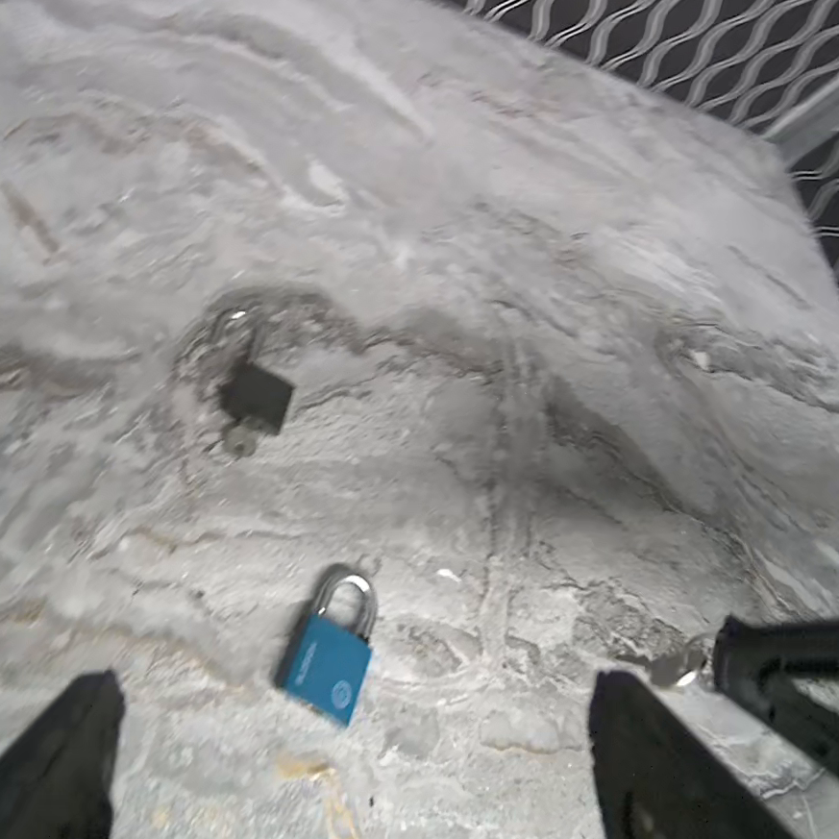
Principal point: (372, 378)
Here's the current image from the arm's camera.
> The camera defines the axes x right, y down, z forward. What's the position of the dark blue padlock relative to it in centimetres?
-1.5, 13.6, 29.8
> Measured from the camera, what are the coordinates of the silver shackle along x right, y down, z forward? Please use centimetres.
-1.0, 10.9, 33.2
